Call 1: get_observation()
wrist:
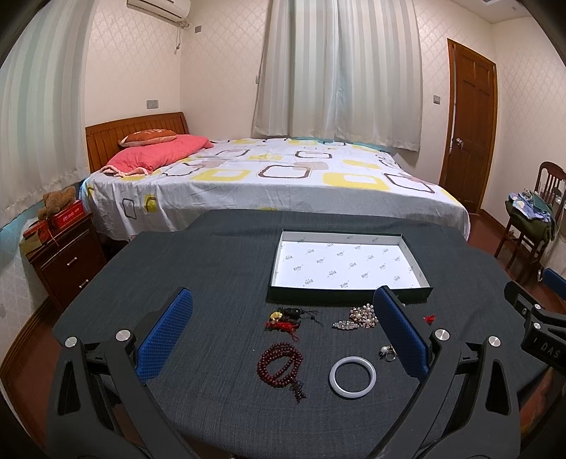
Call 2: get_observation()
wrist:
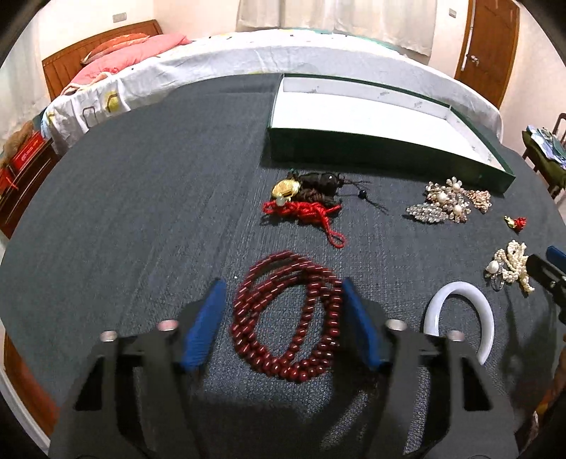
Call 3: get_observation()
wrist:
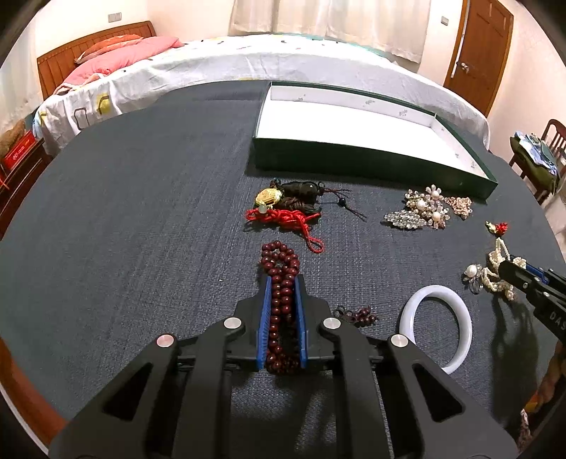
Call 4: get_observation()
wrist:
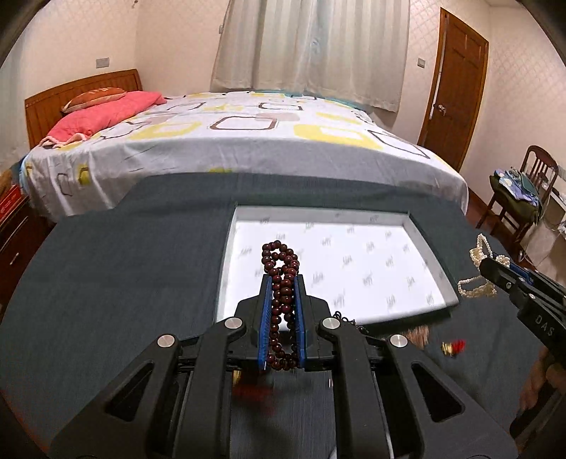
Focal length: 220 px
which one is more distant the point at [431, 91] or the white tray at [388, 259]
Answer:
the point at [431, 91]
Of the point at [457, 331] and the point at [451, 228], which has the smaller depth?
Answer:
the point at [457, 331]
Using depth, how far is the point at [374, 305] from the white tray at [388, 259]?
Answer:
roughly 9.9 cm
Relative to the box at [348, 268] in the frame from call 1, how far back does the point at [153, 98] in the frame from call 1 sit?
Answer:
roughly 107.8 cm
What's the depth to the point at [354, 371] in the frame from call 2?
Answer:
roughly 9.4 cm
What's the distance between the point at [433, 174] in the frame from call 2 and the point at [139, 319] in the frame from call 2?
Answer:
roughly 28.6 cm
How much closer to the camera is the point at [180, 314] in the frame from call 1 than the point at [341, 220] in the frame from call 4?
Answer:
28.3 cm
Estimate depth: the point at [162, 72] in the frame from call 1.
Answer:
roughly 152.2 cm
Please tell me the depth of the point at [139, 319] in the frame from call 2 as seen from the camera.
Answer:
roughly 10.7 cm
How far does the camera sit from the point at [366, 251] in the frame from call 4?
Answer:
roughly 33.5 cm
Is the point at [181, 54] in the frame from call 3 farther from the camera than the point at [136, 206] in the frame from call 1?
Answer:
nope
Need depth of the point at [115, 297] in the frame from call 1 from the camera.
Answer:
roughly 35.8 cm
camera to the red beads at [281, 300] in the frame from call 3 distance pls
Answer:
roughly 11.5 cm
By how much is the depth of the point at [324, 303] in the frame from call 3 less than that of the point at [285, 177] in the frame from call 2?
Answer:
8.8 cm
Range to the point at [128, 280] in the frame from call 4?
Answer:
roughly 24.5 cm
